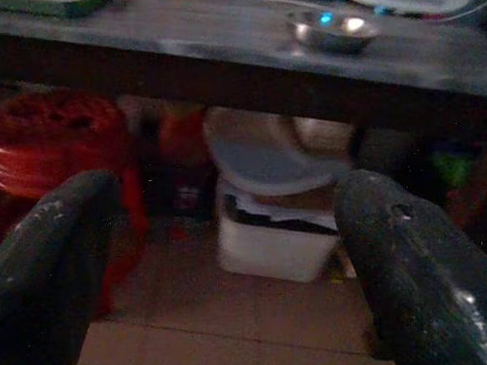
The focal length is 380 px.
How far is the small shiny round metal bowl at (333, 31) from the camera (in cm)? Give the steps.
Actual size: about 11.3 cm
Edge pixels: (288, 26), (375, 37)
Size in pixels = sqrt((375 - 288)^2 + (37 - 26)^2) = 88 px
Distance from the camera = focal length * actual size / size in pixels = 380 * 11.3 / 88 = 48.8 cm
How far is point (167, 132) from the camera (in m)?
1.012
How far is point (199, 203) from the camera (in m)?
1.152
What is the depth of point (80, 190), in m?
0.081
